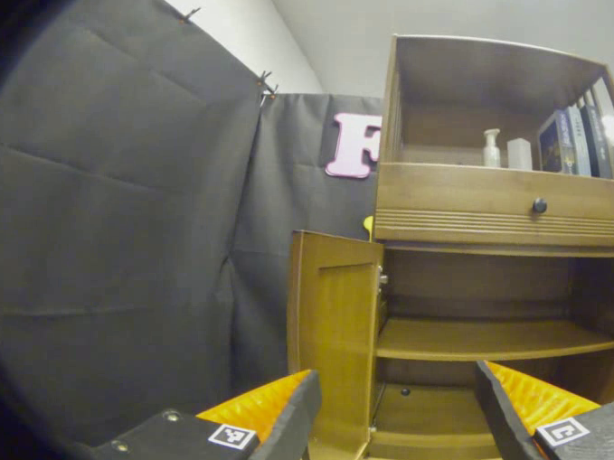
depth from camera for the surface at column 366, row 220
Approximately 1.108 m.
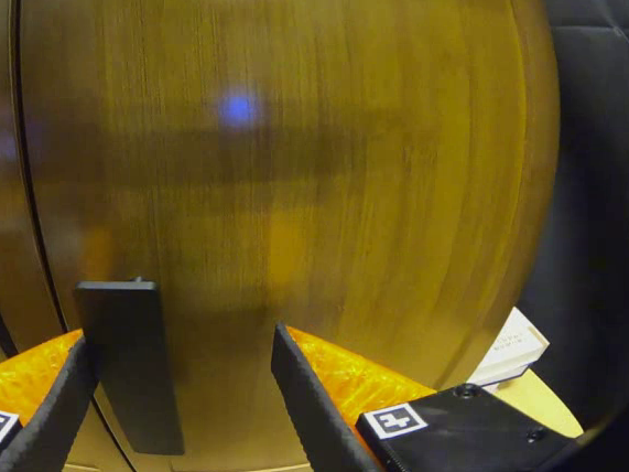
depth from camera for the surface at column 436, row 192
Approximately 0.166 m.
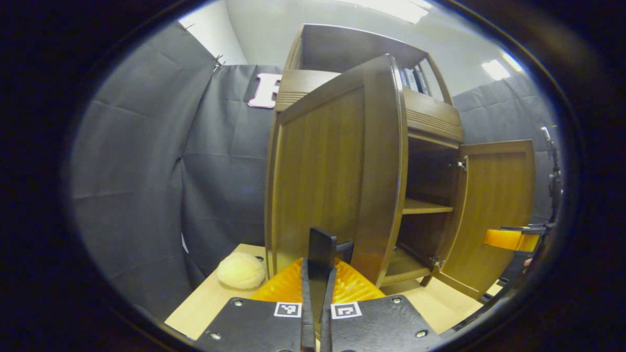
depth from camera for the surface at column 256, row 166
Approximately 0.887 m.
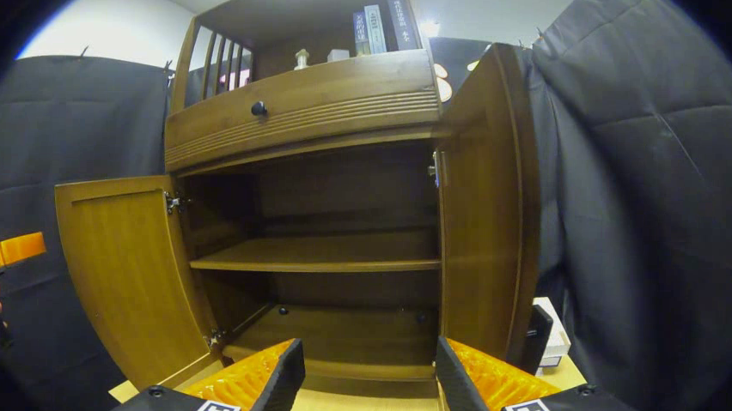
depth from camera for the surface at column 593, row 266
Approximately 0.704 m.
